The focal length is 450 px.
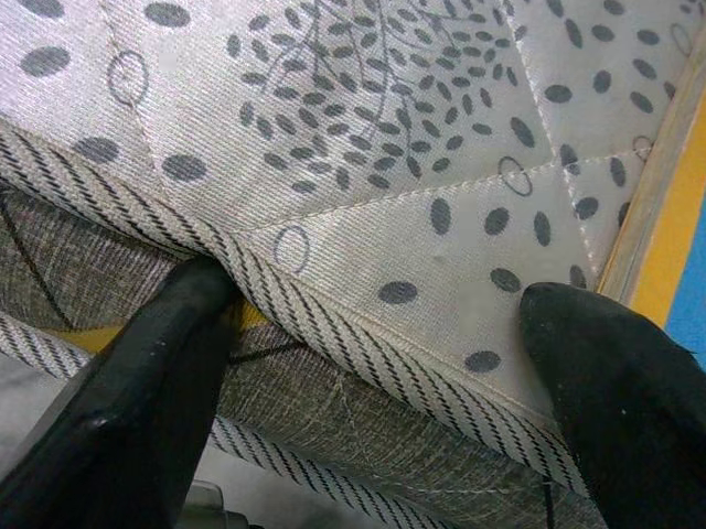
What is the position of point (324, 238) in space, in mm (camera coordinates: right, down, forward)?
(-7, -5, 95)

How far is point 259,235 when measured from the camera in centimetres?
9.1

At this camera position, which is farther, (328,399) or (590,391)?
(328,399)

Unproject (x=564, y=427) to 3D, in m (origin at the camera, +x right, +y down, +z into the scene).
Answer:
(0.039, 0.031, 0.084)

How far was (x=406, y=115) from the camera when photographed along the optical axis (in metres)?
0.115

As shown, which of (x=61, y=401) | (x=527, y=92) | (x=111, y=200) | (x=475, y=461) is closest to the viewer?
(x=61, y=401)

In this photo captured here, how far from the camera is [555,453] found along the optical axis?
97mm

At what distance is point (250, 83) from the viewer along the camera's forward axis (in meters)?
0.096

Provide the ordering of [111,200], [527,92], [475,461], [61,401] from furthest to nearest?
[527,92]
[475,461]
[111,200]
[61,401]

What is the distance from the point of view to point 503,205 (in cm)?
11.7

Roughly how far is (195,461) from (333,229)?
0.051m

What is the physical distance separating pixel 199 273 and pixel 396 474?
6.7 centimetres

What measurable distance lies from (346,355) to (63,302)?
5.8cm

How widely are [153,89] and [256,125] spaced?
0.021 m

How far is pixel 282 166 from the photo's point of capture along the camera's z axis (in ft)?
0.313

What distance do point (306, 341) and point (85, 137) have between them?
2.26 inches

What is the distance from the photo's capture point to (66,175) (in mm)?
79

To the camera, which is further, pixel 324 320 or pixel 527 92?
pixel 527 92

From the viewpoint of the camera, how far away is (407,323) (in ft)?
0.317

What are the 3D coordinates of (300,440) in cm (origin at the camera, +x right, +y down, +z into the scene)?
(-1.3, 4.1, 10.3)

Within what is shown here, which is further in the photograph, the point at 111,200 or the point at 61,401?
the point at 111,200

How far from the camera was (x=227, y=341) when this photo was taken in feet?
0.282
